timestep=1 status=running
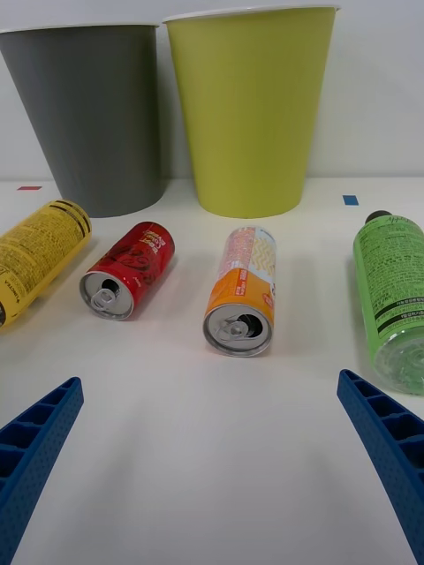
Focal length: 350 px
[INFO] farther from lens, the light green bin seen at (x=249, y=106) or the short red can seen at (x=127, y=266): The light green bin.
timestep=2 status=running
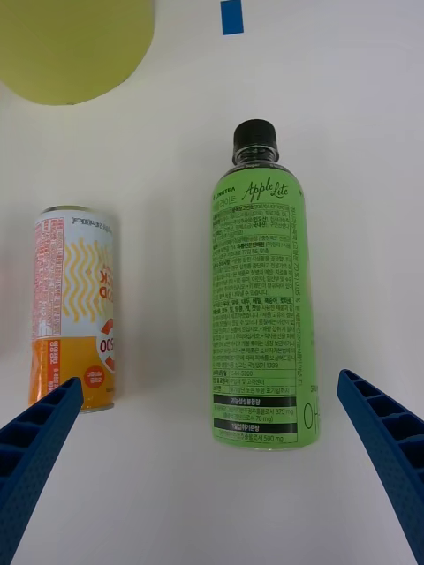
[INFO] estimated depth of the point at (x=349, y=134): 28 centimeters.
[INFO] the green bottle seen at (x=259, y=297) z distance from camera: 19 centimeters.
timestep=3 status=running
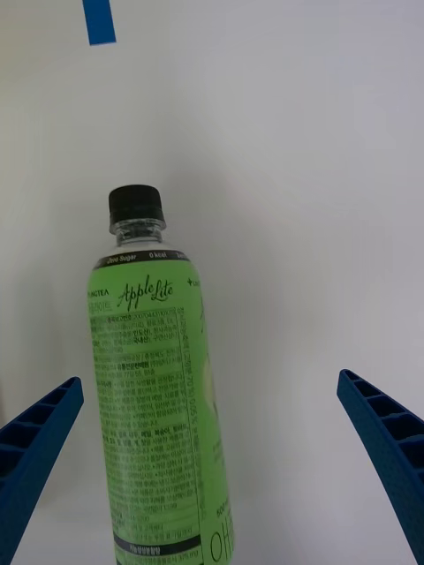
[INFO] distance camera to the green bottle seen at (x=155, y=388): 16 centimeters.
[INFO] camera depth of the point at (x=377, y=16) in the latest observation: 26 centimeters.
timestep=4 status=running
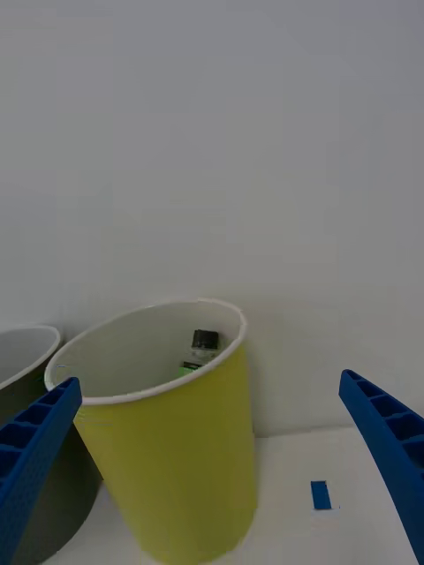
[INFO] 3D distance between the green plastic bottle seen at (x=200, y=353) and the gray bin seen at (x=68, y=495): 23 centimeters.
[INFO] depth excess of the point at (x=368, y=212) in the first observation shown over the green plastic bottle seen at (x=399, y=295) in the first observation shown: 24 centimeters.
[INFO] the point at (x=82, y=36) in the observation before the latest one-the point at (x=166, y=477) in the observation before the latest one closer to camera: The point at (x=166, y=477) in the observation before the latest one.
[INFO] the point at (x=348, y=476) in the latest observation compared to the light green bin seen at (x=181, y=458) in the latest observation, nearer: The light green bin seen at (x=181, y=458) in the latest observation.
